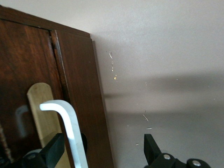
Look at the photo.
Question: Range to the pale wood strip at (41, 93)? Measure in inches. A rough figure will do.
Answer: 6 in.

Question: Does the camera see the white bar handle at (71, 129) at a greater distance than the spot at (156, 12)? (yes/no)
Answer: No

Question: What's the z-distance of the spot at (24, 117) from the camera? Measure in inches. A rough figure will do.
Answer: Approximately 5 in.

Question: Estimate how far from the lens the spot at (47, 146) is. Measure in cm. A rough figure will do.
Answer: I'd say 12 cm.

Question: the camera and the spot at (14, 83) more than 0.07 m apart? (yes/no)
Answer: Yes

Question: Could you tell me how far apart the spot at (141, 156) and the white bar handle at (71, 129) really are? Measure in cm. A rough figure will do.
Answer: My estimate is 23 cm.

